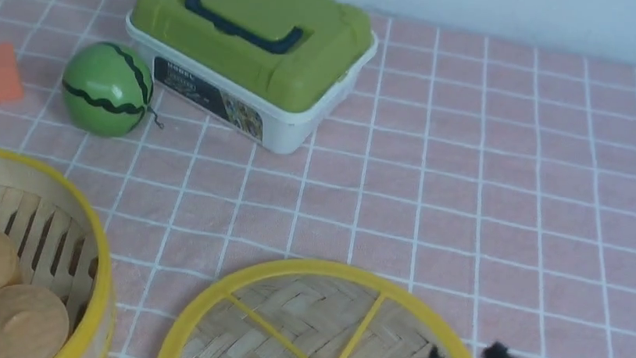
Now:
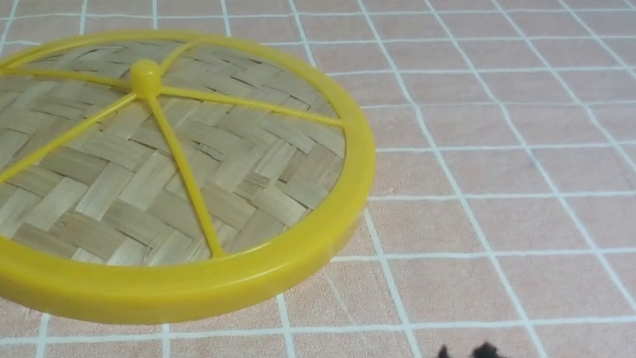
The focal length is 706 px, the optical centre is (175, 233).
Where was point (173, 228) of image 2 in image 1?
out of view
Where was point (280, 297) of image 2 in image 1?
out of view
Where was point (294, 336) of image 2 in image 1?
out of view
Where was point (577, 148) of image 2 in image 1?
out of view
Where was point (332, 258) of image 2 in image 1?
out of view
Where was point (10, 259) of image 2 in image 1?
out of view
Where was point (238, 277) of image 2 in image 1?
out of view
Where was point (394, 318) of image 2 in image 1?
out of view
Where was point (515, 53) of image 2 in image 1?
out of view
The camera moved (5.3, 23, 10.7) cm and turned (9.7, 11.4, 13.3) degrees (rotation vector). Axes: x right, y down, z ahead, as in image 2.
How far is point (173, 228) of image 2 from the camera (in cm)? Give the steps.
Same point in image 1: out of view, so can't triangulate
Depth by eye ≈ 30.1 cm
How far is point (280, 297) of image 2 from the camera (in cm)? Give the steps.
Same point in image 1: out of view, so can't triangulate
Depth by eye ≈ 30.2 cm
